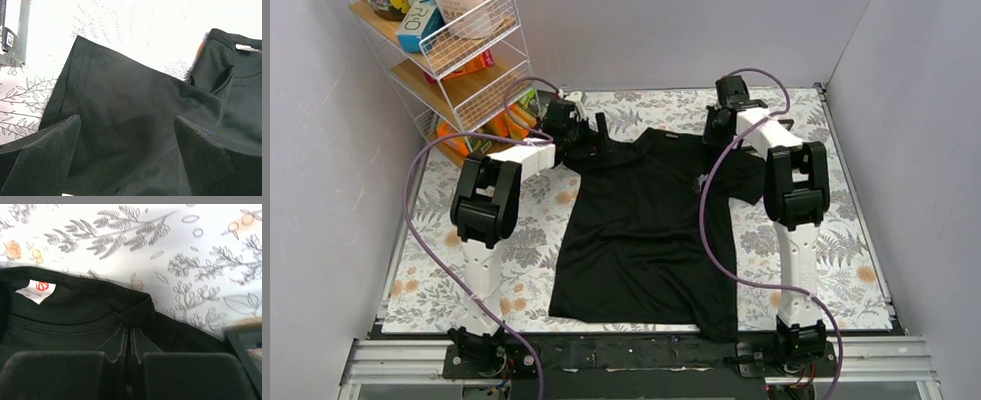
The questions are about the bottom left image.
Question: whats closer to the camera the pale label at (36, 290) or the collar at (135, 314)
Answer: The collar

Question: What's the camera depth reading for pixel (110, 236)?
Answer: 132 millimetres

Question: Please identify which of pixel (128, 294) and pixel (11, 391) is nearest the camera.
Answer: Pixel (11, 391)

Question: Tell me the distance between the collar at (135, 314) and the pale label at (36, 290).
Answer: 105 millimetres

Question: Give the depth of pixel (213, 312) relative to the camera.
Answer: 133 millimetres

